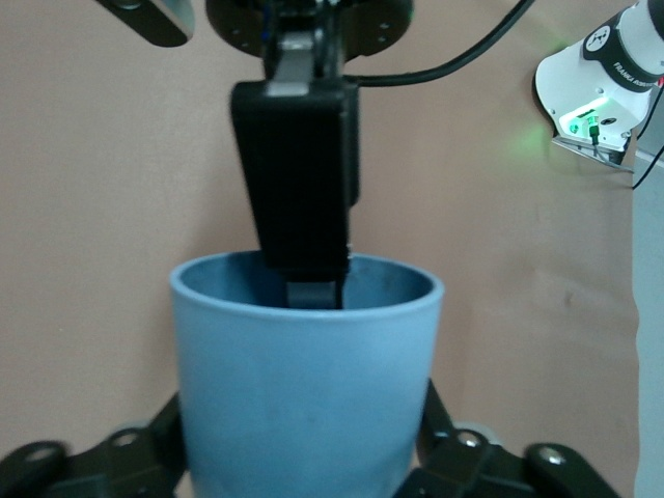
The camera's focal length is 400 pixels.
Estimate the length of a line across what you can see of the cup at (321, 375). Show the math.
Actual size ≈ 6.8 cm
Edges: (178, 375), (427, 375)
Size in the image = 427 - 178 = 249 px
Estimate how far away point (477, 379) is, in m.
0.559
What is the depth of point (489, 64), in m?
0.682
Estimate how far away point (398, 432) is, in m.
0.109
